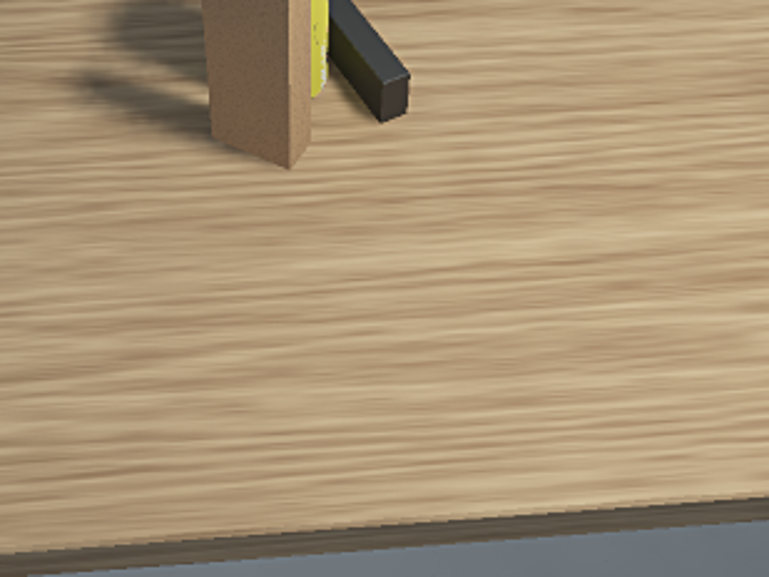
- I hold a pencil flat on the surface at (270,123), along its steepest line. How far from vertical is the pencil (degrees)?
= 0
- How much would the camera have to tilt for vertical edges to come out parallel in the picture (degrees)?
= 55
